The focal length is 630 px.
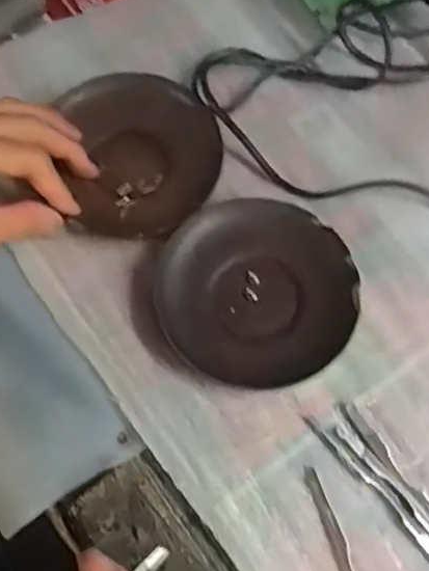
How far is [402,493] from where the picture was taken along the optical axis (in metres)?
0.34

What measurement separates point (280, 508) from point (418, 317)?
14.1cm

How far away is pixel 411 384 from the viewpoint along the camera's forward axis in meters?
0.37

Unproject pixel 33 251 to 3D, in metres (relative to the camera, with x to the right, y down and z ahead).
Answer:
(-0.107, -0.019, 0.377)

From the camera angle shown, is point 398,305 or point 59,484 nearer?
point 59,484

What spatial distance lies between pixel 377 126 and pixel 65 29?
0.23m

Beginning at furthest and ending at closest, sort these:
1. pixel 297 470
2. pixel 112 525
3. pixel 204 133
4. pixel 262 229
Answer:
pixel 204 133, pixel 262 229, pixel 297 470, pixel 112 525

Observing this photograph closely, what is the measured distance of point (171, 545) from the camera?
1.020ft

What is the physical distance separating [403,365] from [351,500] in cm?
8.6

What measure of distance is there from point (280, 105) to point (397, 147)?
3.22 inches

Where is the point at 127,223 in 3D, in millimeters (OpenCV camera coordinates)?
(-54, -37, 394)

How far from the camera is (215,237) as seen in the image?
15.08 inches

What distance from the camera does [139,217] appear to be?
0.40 meters

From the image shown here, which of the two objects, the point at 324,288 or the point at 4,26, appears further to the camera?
the point at 4,26

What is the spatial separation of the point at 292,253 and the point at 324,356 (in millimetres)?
65

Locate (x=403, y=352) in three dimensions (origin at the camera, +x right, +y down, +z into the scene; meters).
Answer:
(0.112, 0.040, 0.374)

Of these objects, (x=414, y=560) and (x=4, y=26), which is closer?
(x=414, y=560)

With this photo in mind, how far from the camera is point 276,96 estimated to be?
1.438ft

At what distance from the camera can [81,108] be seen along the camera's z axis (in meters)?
0.42

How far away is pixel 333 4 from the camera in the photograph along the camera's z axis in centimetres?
43.7

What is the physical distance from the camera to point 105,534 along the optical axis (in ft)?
1.03

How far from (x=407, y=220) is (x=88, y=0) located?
279 mm

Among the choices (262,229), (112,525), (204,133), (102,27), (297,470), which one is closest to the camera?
(112,525)
